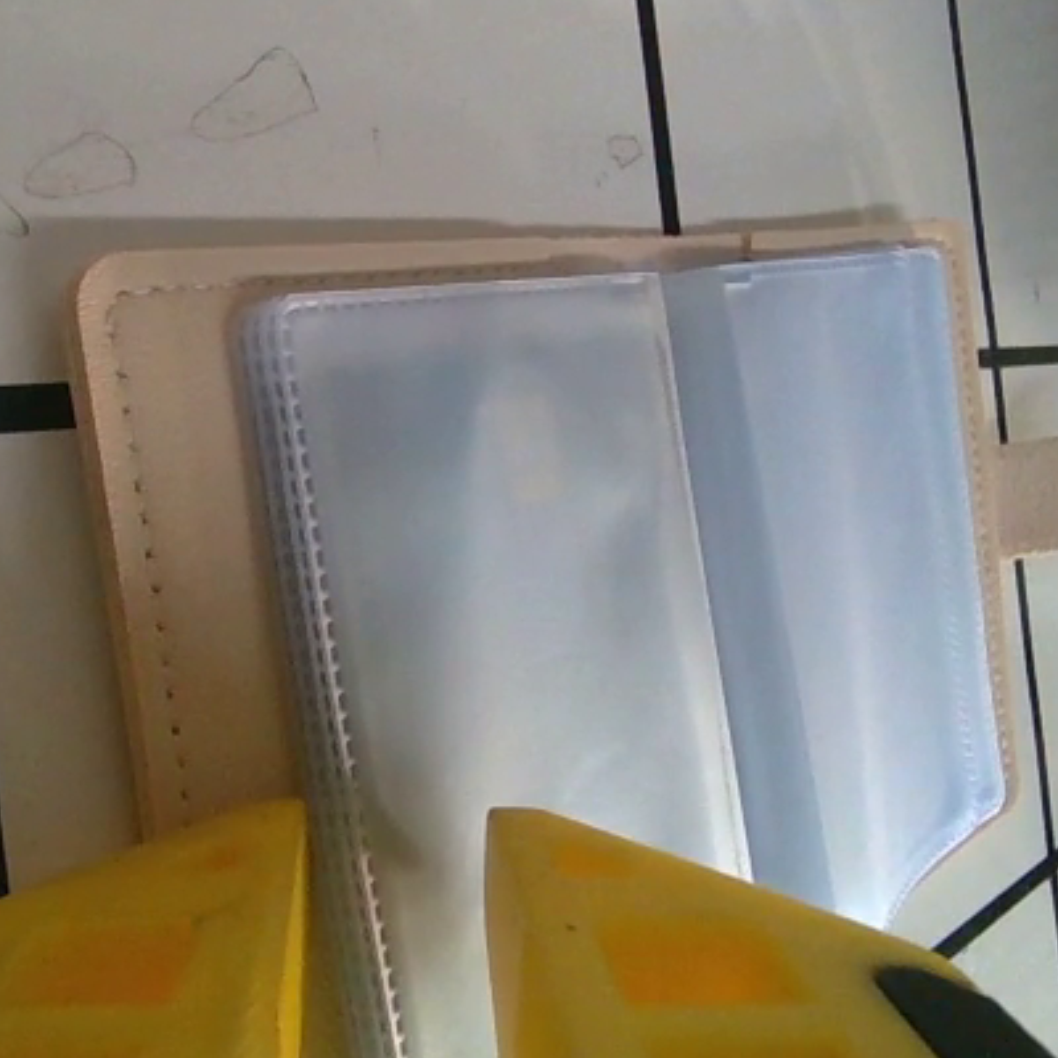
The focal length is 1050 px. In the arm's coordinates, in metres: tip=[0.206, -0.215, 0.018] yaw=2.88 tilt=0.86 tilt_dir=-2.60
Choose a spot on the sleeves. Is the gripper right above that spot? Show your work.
Sleeves: pixel (591, 604)
Going straight down, the gripper lands at: (347, 844)
Offset right in the picture ≈ 0.034 m
Offset up in the picture ≈ 0.023 m
Picture right, in the arm's axes = (cos(yaw), sin(yaw)) = (cos(2.88), sin(2.88)) = (-0.966, 0.259)
Picture up, in the arm's axes = (-sin(yaw), cos(yaw)) = (-0.259, -0.966)
Move = offset right × picture right + offset up × picture up = 0.034 × (-0.966, 0.259) + 0.023 × (-0.259, -0.966) = (-0.039, -0.013) m
New position = tip + move = (0.206, -0.215) + (-0.039, -0.013) = (0.167, -0.228) m
Distance to move = √((-0.039)² + (-0.013)²) = 0.041 m
Lined up (within 0.02 m)? 0.041 ≥ 0.02, so no
